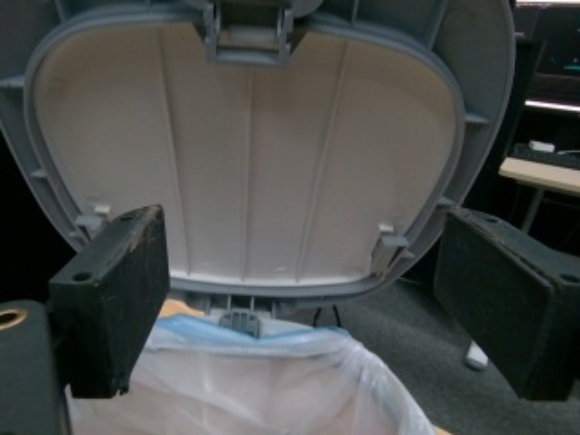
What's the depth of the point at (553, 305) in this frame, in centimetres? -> Close to 6.9 centimetres.
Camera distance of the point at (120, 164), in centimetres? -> That's 17.1 centimetres.
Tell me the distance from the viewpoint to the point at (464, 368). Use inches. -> The point at (464, 368) sits about 58.1 inches away.
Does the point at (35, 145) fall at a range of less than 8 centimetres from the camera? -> nope
